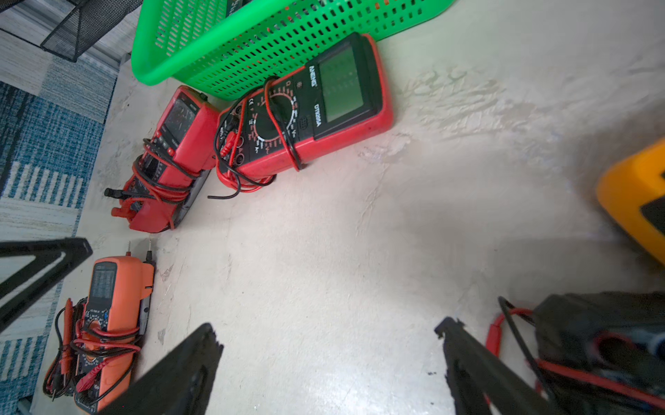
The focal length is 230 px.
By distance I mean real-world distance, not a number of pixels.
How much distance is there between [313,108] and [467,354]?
192mm

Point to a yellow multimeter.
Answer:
(633,201)

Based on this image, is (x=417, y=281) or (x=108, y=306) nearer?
(x=417, y=281)

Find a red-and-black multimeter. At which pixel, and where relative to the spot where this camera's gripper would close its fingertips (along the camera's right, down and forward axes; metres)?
(306,111), offset (-0.020, -0.130, 0.118)

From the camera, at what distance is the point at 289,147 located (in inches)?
8.34

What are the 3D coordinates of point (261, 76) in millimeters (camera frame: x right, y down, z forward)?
(-76, -137, 266)

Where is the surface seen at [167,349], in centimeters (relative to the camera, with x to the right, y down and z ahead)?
(-19.9, 16.5, 28.8)

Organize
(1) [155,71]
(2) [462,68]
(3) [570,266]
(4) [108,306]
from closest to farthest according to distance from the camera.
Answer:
(3) [570,266] → (2) [462,68] → (1) [155,71] → (4) [108,306]

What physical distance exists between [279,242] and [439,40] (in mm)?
227

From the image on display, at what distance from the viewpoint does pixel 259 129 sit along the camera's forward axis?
0.771ft

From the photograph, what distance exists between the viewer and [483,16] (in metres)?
0.190

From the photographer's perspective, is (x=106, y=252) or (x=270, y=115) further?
(x=106, y=252)

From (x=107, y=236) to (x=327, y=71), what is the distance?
1.588 feet

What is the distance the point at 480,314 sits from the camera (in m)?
0.152

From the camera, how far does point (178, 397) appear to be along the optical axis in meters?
0.076

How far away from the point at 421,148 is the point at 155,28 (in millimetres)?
340

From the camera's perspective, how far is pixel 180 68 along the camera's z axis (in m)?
0.228

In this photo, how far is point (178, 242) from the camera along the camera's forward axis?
32.2cm

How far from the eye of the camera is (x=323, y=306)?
0.203 metres
